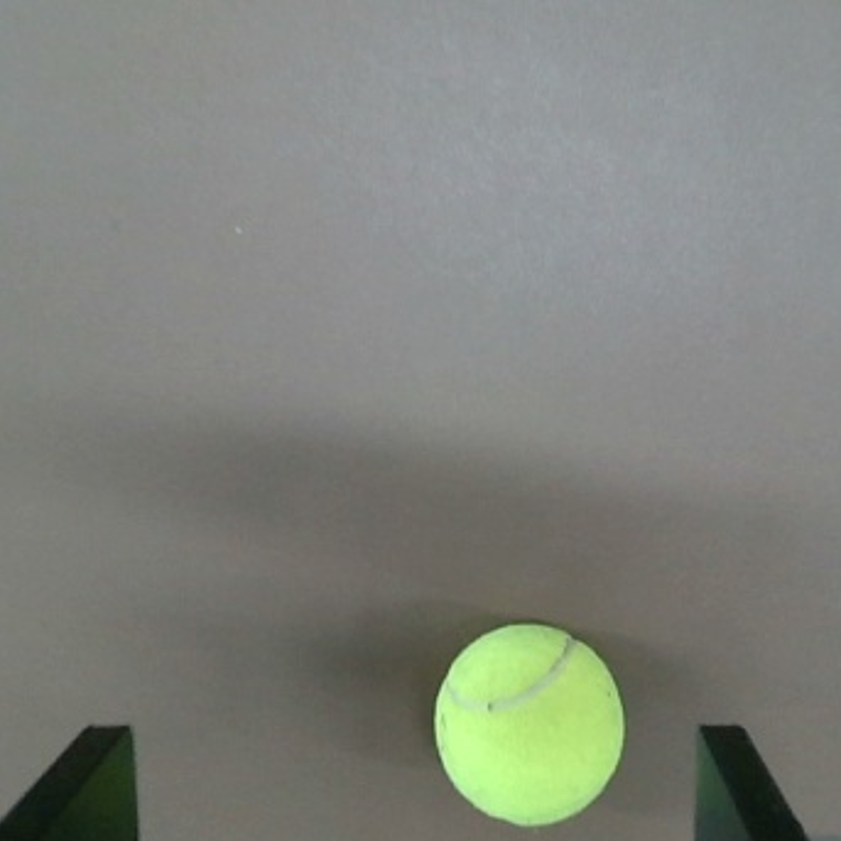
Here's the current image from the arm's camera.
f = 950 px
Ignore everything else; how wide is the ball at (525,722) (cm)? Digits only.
7
